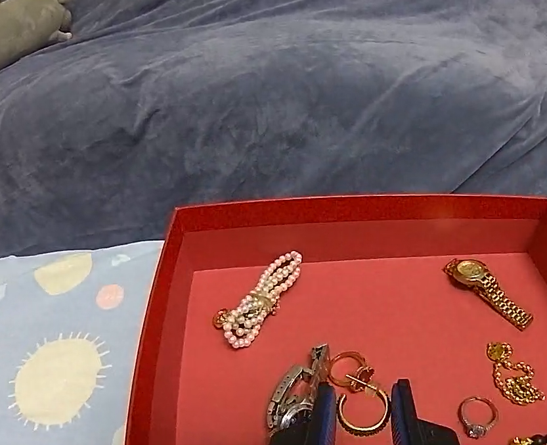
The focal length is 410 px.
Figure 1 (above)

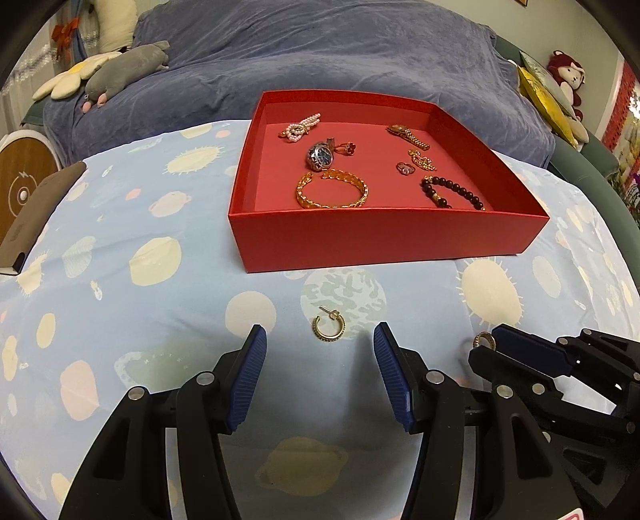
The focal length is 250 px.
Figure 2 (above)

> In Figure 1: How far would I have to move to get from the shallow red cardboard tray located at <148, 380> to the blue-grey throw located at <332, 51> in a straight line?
Roughly 62.1cm in a straight line.
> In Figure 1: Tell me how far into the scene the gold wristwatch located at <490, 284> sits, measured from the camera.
That's 21.6cm.
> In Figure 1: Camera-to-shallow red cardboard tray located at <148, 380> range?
Roughly 15.7cm.
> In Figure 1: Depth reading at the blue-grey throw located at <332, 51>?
Maybe 64.7cm.
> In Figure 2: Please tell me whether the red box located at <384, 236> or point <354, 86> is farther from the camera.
I'd go with point <354, 86>.
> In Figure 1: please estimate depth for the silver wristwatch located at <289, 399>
17.1cm.
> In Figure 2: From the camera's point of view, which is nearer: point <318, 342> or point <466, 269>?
Point <318, 342>, it seems.
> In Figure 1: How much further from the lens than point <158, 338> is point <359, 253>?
I'd say 7.2cm.
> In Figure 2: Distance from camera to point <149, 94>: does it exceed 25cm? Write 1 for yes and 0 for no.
1
